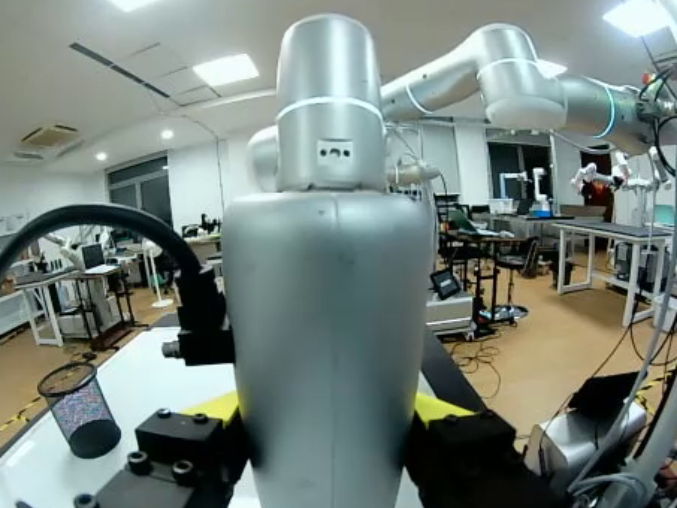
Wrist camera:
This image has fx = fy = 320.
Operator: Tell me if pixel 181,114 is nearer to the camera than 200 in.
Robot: Yes
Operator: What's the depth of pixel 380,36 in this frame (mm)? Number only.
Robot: 2524
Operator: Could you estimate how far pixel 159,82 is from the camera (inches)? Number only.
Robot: 105.3
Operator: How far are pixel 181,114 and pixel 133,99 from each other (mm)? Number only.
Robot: 830
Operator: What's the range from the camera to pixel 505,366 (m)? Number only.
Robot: 1.665
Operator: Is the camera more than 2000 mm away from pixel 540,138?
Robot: Yes
